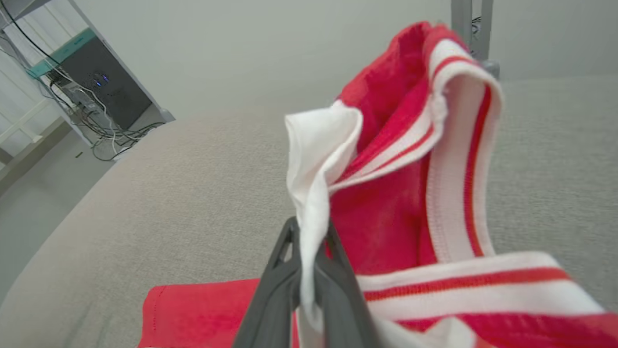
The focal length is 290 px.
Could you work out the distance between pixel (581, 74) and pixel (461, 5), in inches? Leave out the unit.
10.4
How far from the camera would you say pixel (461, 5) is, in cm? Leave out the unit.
51.8
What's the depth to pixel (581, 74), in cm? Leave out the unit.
52.6
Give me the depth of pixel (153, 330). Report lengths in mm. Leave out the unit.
249
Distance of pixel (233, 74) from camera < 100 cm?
Yes.
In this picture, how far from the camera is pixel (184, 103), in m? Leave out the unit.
0.988
